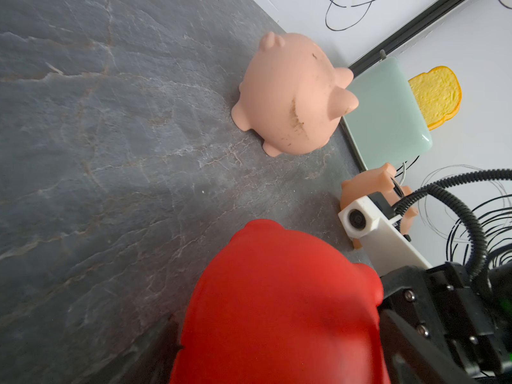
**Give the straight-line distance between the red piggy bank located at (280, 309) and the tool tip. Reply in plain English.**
The red piggy bank located at (280, 309) is located 1.5 centimeters from the end effector's fingertips.

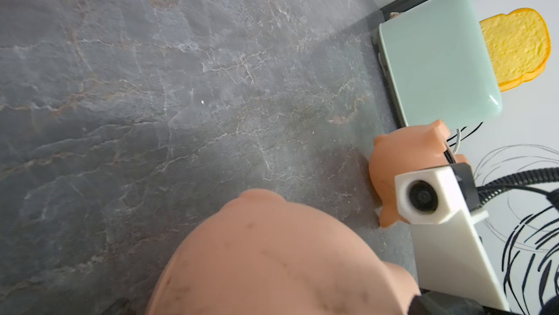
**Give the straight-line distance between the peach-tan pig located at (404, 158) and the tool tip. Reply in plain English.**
The peach-tan pig located at (404, 158) is located 27.9 centimeters from the end effector's fingertips.

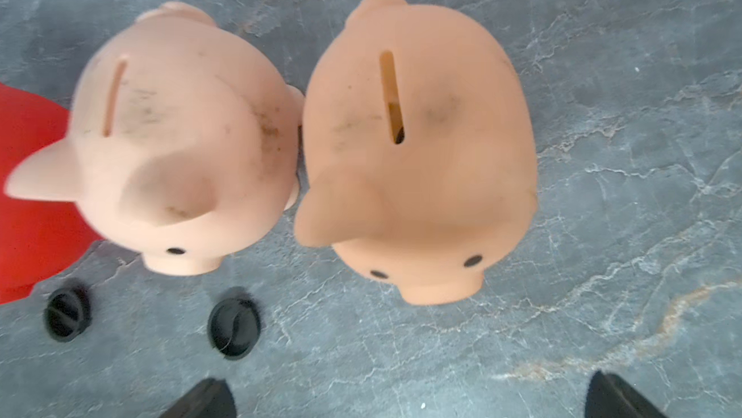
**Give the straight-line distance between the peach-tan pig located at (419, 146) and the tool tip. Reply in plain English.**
The peach-tan pig located at (419, 146) is located 6.9 centimeters from the end effector's fingertips.

